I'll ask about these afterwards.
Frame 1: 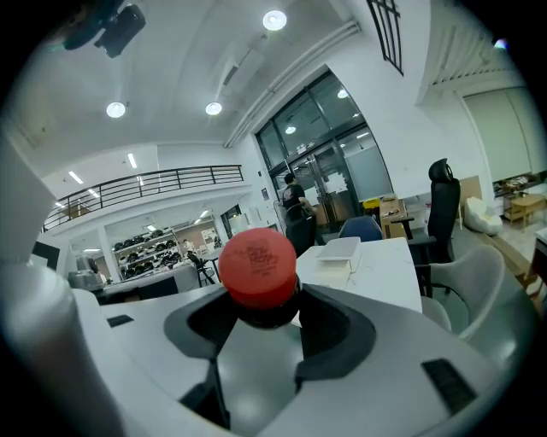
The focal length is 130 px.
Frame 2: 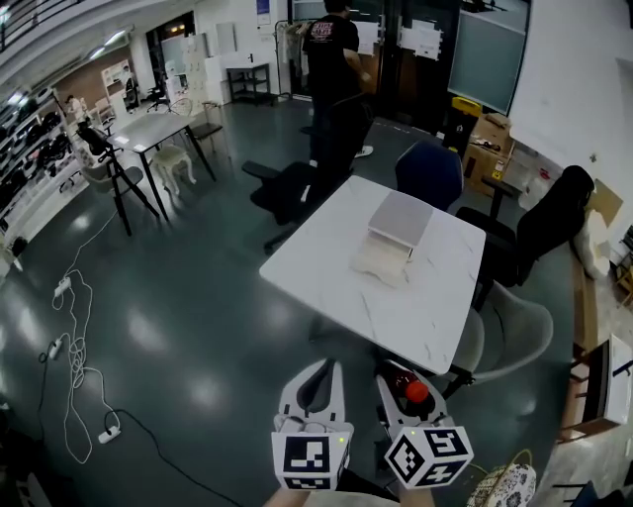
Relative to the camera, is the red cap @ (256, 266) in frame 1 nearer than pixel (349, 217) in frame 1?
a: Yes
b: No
a
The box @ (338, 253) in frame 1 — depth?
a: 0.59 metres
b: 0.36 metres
a
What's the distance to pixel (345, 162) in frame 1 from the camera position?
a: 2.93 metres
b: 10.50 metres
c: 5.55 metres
a
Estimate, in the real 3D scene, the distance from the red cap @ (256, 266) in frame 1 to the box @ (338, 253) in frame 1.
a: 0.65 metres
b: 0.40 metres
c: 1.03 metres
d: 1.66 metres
a
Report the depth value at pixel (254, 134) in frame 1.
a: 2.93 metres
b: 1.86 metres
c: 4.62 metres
c
